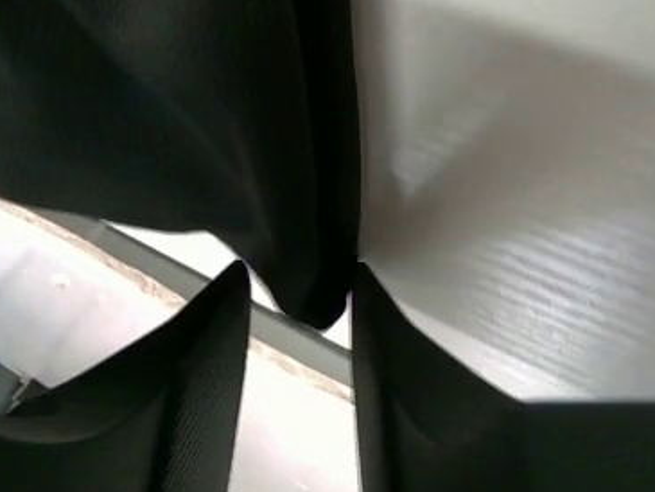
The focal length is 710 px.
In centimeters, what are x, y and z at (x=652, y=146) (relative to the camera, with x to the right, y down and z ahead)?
(3.9, -1.2, 8.3)

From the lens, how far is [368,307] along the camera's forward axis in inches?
4.60

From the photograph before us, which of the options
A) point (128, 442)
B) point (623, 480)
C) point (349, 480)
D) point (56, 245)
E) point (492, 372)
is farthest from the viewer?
point (349, 480)

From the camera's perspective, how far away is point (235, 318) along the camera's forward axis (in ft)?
0.437

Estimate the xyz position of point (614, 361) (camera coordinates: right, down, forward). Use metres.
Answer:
(0.051, 0.021, 0.126)

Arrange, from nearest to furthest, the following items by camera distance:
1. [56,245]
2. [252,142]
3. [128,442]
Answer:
[128,442]
[252,142]
[56,245]

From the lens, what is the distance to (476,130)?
9.8 centimetres

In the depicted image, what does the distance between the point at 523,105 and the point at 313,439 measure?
0.707ft

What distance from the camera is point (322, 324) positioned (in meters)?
0.157

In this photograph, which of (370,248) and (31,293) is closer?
(370,248)

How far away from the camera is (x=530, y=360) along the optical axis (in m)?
0.143

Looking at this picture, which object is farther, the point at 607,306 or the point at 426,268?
the point at 426,268

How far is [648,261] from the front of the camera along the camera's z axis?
0.329 ft

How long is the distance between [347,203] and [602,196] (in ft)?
0.146

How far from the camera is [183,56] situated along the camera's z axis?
0.315 ft

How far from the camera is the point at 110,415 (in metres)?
0.069

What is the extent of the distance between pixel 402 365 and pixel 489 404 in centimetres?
1.7

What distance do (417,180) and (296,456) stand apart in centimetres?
23.6

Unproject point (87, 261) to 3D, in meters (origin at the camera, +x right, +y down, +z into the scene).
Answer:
(-0.087, 0.005, 0.255)

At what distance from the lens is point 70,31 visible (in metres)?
0.110

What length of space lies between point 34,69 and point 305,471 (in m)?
0.264

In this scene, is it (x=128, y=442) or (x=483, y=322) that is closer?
(x=128, y=442)

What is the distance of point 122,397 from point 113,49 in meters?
0.056
